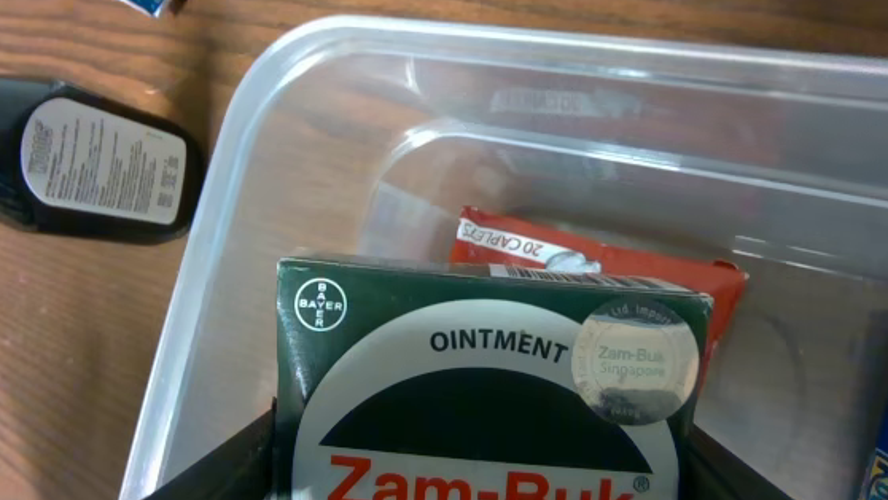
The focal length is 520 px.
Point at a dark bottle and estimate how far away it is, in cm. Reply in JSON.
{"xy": [86, 167], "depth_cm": 17.2}
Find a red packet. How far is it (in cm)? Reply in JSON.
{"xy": [500, 239], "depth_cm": 12.9}
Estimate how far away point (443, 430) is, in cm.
7.3
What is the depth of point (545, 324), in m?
0.07
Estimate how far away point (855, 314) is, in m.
0.13
